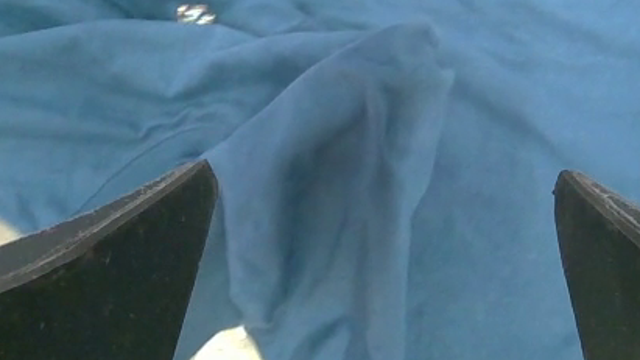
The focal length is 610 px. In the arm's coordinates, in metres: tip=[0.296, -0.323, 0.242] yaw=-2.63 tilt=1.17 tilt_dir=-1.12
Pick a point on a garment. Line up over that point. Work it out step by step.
Garment: pixel (388, 102)
Going straight down, the gripper lands at: (349, 230)
Gap right in the image ≈ 0.011 m
Gap up in the image ≈ 0.046 m
Image right, in the arm's axes = (cos(yaw), sin(yaw)) = (cos(-2.63), sin(-2.63)) = (-0.872, -0.490)
Image up, in the arm's axes = (-sin(yaw), cos(yaw)) = (0.490, -0.872)
Move = gap right · image right + gap up · image up = 0.011 · (-0.872, -0.490) + 0.046 · (0.490, -0.872) = (0.013, -0.046) m
New position = tip + move = (0.296, -0.323) + (0.013, -0.046) = (0.309, -0.369) m
Distance to move = √(0.013² + (-0.046)²) = 0.048 m
Already lined up (within 0.02 m)? 0.048 ≥ 0.02, so no
